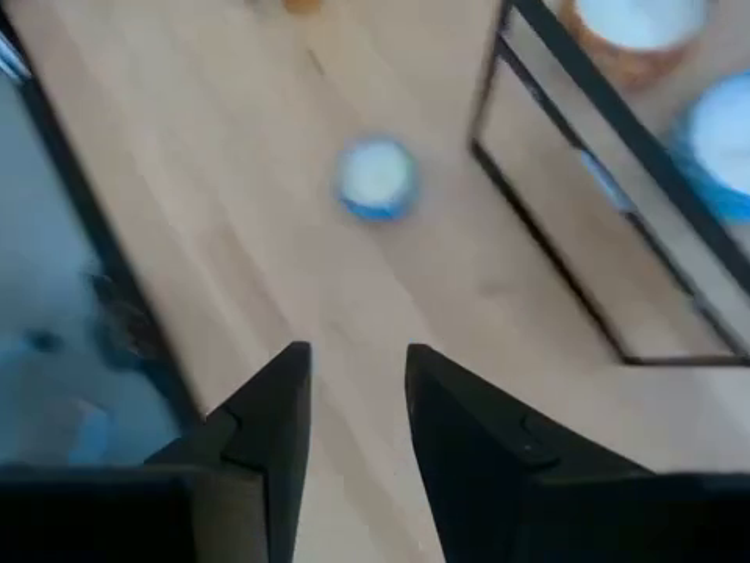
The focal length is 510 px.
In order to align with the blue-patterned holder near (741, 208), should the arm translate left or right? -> Right
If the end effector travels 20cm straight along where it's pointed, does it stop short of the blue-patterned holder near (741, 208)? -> No
